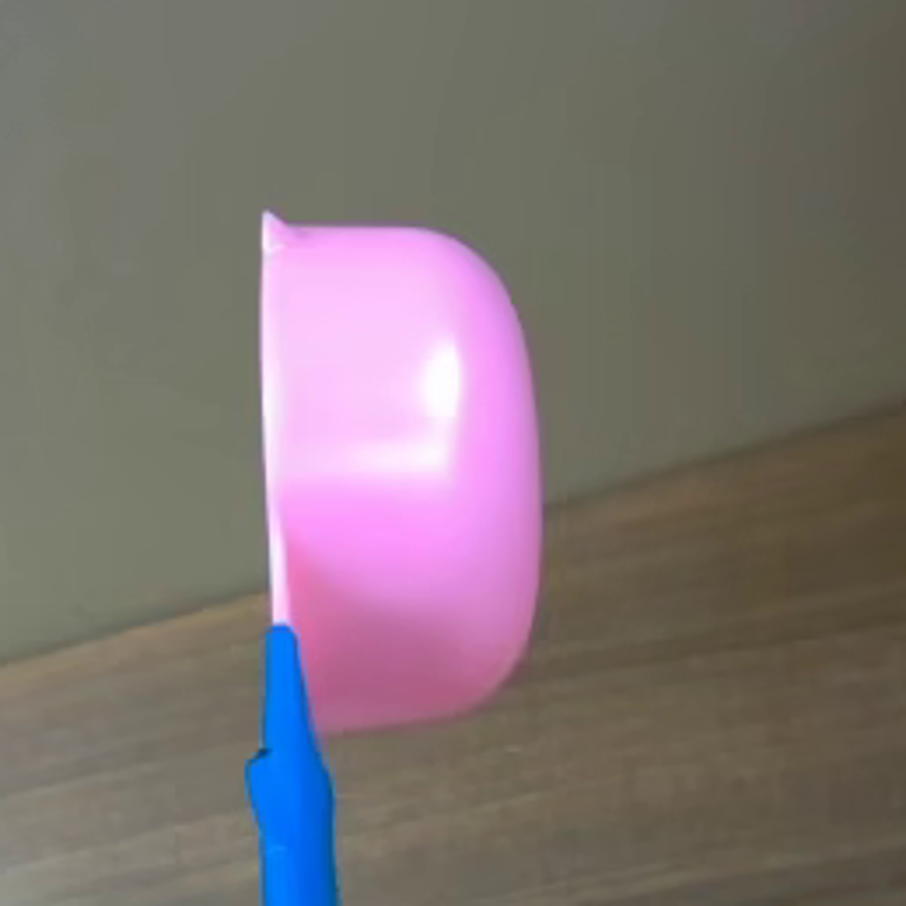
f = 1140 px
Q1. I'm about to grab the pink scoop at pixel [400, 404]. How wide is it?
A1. approx. 3.2 cm

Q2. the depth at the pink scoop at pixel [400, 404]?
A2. approx. 12.9 cm

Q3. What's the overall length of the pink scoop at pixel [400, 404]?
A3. approx. 6.1 cm

